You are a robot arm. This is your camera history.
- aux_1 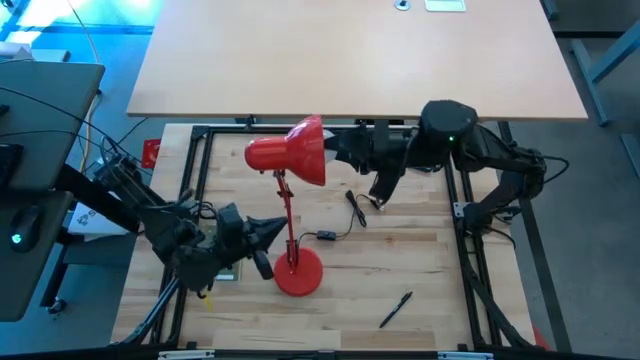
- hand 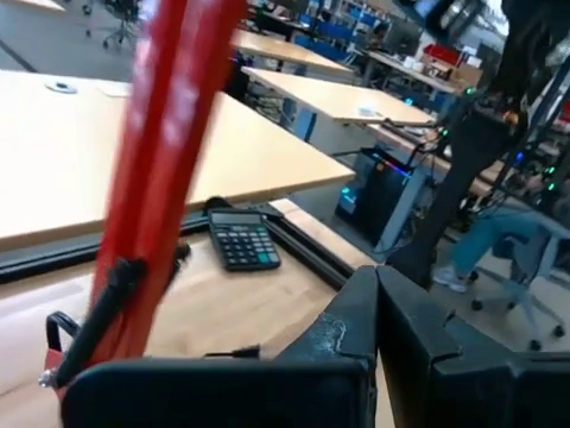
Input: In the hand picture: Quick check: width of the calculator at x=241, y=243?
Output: 0.120 m
